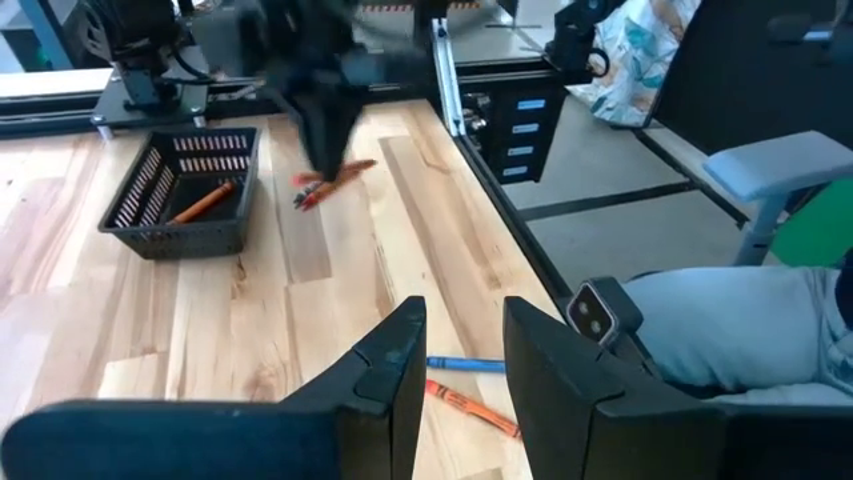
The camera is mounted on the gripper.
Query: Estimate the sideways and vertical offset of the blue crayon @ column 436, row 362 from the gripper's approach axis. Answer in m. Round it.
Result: To center the blue crayon @ column 436, row 362 on the tool axis, the gripper moves 0.01 meters left and 0.14 meters down.
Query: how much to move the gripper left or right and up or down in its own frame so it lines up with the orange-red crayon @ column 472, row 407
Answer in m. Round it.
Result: To center the orange-red crayon @ column 472, row 407 on the tool axis, the gripper moves 0.02 meters right and 0.16 meters down.
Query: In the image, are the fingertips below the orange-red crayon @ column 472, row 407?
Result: No.
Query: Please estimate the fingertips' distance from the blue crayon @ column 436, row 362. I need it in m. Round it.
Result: The fingertips are 0.24 meters from the blue crayon @ column 436, row 362.
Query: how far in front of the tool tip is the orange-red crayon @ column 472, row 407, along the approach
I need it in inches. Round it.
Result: Close to 6 inches.
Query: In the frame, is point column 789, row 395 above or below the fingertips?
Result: Point column 789, row 395 appears below the fingertips in the frame.
